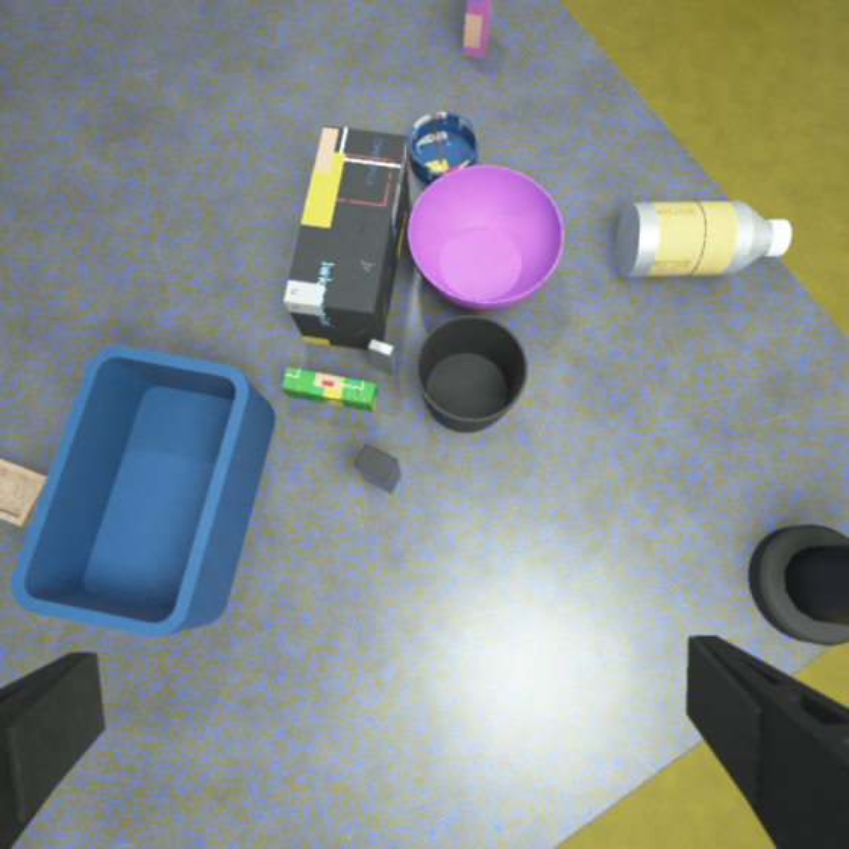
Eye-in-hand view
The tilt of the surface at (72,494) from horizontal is 90°.
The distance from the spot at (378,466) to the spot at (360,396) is 8.2 centimeters.
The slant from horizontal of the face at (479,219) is 41°.
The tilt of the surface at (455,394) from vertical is 90°.
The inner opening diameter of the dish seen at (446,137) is 6.0 centimeters.
